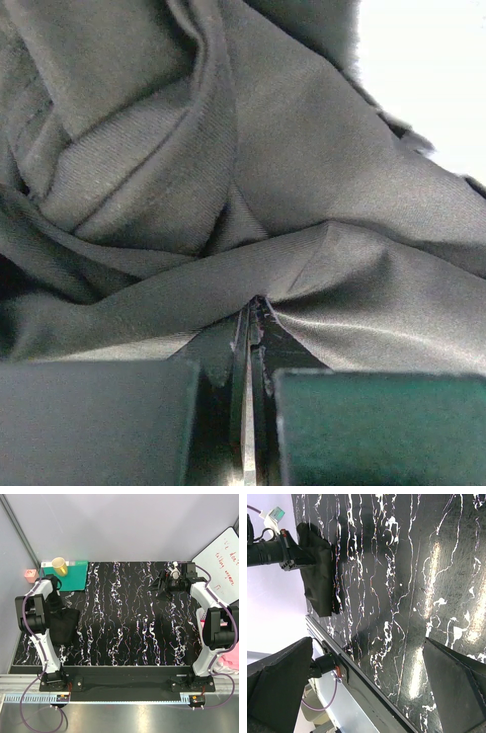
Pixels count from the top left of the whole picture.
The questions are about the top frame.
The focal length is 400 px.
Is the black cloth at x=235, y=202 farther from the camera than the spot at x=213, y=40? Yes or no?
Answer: yes
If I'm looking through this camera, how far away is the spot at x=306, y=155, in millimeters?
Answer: 118 millimeters
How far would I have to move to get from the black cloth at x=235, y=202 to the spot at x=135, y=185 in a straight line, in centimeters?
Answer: 3.1 centimeters
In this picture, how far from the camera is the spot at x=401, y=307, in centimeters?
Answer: 14.1 centimeters
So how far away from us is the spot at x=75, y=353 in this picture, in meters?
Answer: 0.119 meters
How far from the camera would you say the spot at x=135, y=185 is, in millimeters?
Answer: 117 millimeters
